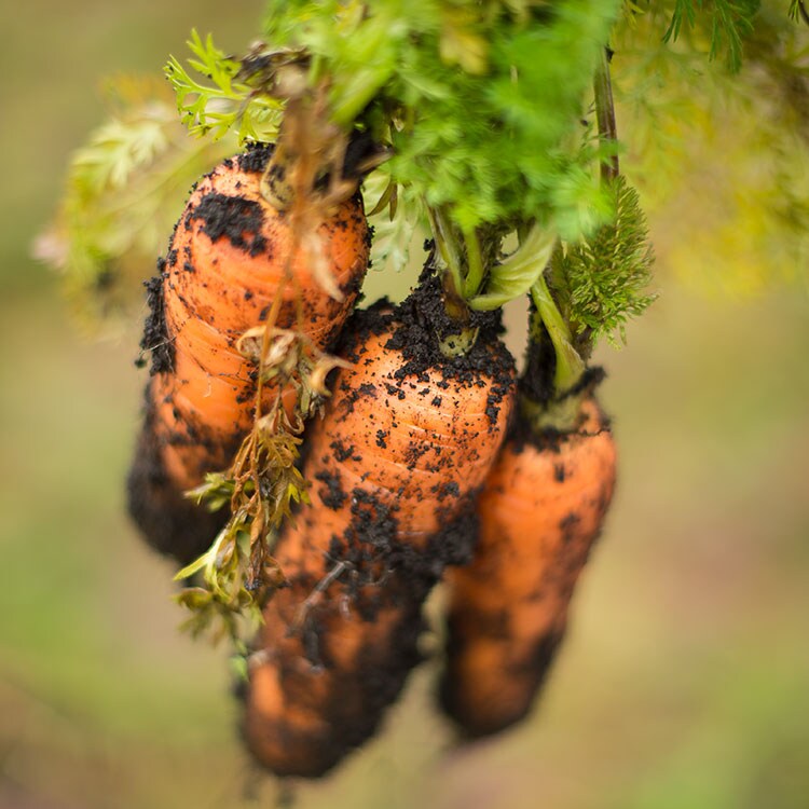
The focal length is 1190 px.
Operator: Would you say the hanging carrot at (373, 535) is wider than 8.2 centimeters? Return a boolean.
Robot: False
Operator: The length of the hanging carrot at (373, 535) is what, in centimeters?
Robot: ~14.8 centimeters
Operator: How broad is the green stem at (605, 115), in centimeters?
Robot: ~0.5 centimeters
